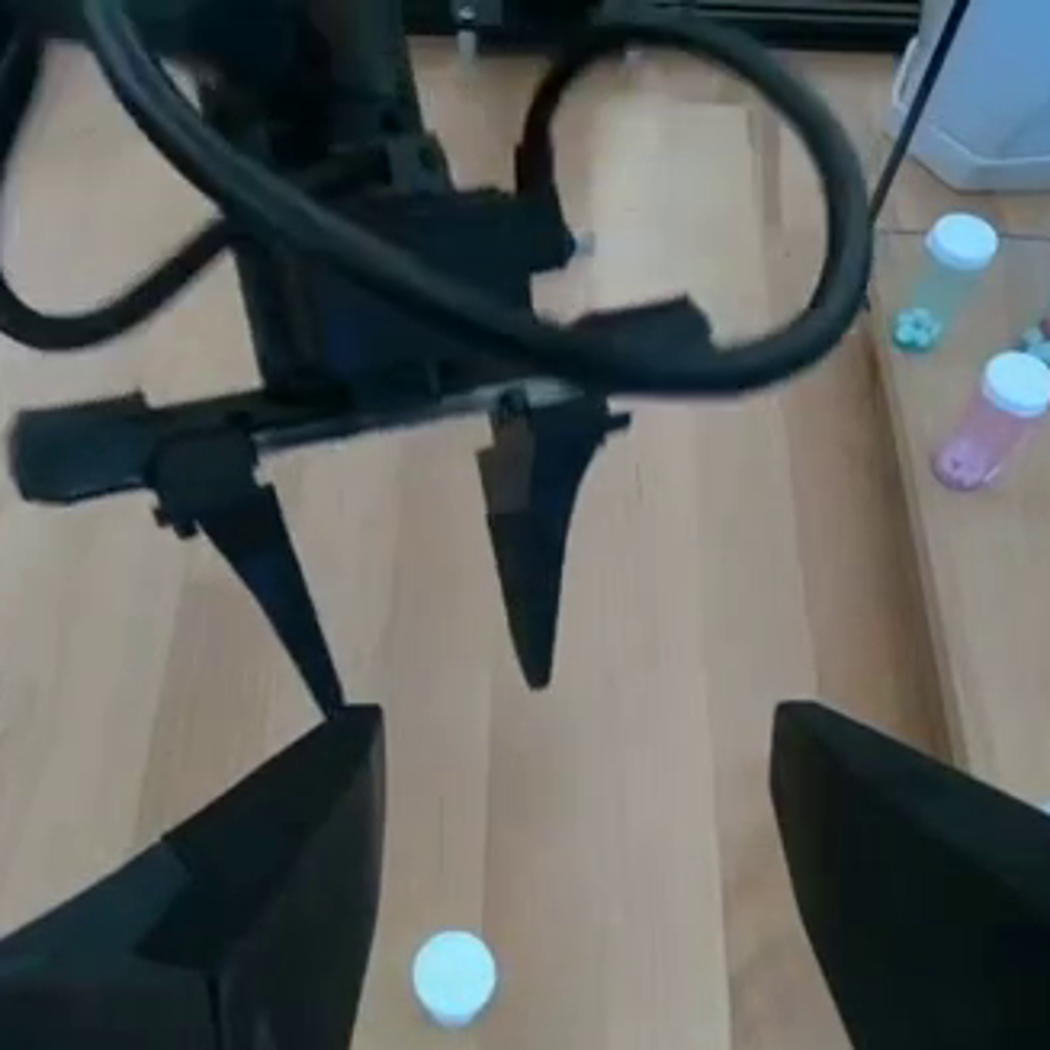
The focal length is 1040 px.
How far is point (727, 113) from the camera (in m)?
0.644
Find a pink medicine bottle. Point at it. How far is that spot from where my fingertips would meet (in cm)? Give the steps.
Where the fingertips would meet: at (579, 738), depth: about 10.9 cm
Pink medicine bottle: at (1019, 386), depth: about 39.8 cm
Forward = object depth - fingertip depth = 39.8 - 10.9 = 28.9 cm
Right of the fingertips: about 19.8 cm
Down from the fingertips: about -8.5 cm
Straight-line distance = sqrt(forward^2 + right^2 + down^2) = sqrt(28.9^2 + 19.8^2 + (-8.5)^2) = 36.0 cm
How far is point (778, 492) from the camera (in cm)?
50.1
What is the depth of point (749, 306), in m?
0.562
